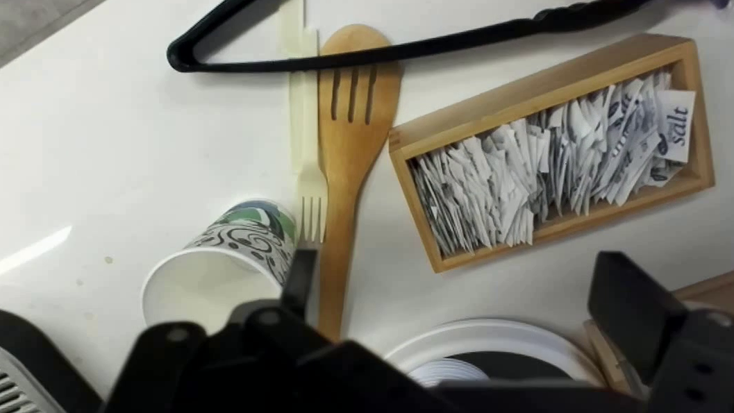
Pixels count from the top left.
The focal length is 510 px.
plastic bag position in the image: Plastic bag not visible
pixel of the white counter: 111,122
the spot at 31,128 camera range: 37.5 cm
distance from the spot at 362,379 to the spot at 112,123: 35.0 cm
